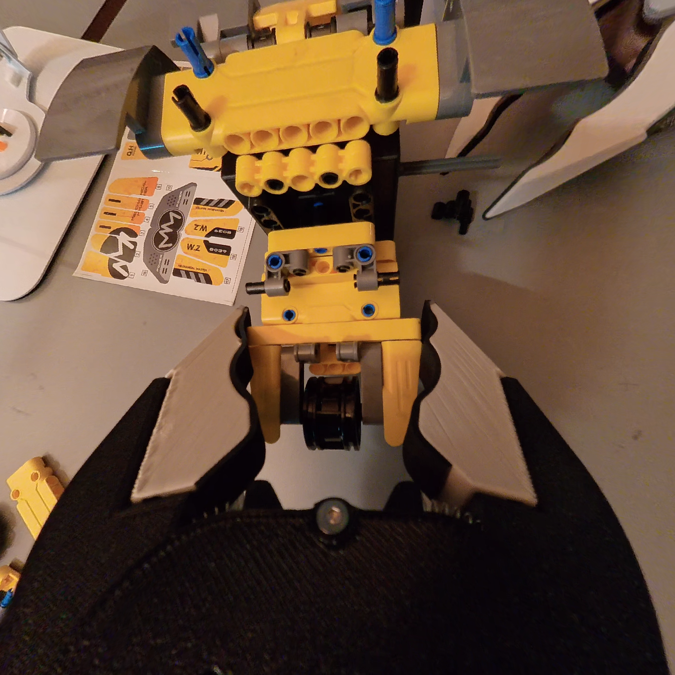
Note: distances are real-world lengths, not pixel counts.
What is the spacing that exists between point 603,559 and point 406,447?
1.59 inches

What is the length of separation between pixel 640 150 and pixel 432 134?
13.0cm

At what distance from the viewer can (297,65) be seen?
0.074 m

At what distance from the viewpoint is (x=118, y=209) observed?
21.7 centimetres

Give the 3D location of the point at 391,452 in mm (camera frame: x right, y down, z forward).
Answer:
(32, 69, 170)

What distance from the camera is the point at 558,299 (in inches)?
6.80

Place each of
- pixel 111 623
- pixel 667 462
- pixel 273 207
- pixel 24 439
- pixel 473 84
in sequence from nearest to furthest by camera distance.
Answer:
1. pixel 111 623
2. pixel 473 84
3. pixel 273 207
4. pixel 667 462
5. pixel 24 439

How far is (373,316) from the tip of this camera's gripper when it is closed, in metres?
0.046

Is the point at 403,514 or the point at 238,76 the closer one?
the point at 403,514

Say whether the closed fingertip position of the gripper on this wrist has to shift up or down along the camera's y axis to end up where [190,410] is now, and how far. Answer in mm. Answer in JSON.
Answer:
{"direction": "down", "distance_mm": 34}

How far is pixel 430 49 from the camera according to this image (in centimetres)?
6.9

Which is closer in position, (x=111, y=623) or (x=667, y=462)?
(x=111, y=623)

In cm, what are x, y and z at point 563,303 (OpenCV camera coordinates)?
(13.7, -2.1, 17.2)

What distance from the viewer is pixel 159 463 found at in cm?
6.5

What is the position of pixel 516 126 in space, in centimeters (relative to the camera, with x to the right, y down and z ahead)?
(12.2, -14.4, 19.2)

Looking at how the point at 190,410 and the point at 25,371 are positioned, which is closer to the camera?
the point at 190,410

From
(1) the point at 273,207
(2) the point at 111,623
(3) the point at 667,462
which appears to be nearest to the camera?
(2) the point at 111,623

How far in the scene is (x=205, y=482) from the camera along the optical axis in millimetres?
61

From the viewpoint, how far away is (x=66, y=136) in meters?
0.075

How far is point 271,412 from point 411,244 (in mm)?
142

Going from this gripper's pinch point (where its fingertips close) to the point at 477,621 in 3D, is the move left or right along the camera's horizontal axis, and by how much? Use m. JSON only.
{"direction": "right", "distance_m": 0.020}

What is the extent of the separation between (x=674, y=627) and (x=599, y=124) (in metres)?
0.245

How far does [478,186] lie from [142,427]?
0.731 feet

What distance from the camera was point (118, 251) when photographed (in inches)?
8.33

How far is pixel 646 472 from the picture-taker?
0.154 m

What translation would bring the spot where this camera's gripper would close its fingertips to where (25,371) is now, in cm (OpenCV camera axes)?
(-22.5, 3.9, 5.2)

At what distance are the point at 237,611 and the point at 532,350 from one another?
18.7cm
